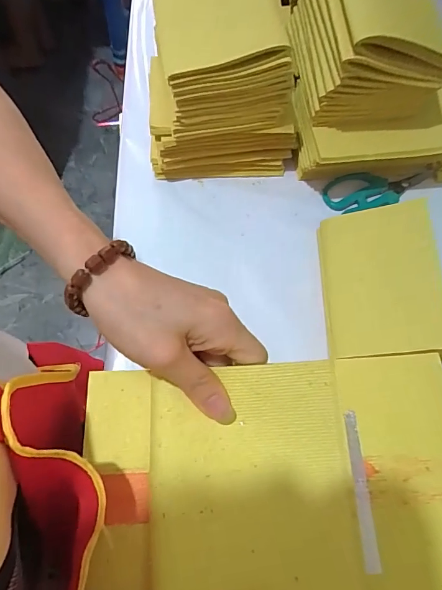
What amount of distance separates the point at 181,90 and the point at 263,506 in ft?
1.186

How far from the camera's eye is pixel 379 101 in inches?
16.83

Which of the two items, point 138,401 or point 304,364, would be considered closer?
point 304,364

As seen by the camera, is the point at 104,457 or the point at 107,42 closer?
the point at 104,457

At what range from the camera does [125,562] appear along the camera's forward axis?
21.6 cm

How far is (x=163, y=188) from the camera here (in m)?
0.500

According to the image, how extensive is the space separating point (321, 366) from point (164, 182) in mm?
354

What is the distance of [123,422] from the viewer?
0.803 feet

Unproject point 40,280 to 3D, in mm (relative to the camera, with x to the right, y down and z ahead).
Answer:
(-663, -52, 1449)

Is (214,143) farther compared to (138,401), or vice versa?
(214,143)

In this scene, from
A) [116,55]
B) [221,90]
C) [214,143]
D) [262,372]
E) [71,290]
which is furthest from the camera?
[116,55]

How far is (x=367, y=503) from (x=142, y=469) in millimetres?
133

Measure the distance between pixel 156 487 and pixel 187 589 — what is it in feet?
0.162

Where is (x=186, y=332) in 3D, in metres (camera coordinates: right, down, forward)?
(-0.018, 0.020, 0.211)

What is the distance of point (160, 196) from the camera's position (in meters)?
0.497

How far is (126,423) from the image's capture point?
0.245 meters

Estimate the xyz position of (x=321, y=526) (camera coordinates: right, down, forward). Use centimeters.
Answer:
(5.4, 12.6, 21.5)

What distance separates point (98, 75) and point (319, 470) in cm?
208.9

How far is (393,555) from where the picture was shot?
222mm

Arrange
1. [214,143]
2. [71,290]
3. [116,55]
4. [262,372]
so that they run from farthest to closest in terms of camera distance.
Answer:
1. [116,55]
2. [214,143]
3. [262,372]
4. [71,290]

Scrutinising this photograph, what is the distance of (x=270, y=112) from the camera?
0.427m

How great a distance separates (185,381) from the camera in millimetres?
216

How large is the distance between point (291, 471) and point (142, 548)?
0.305 feet
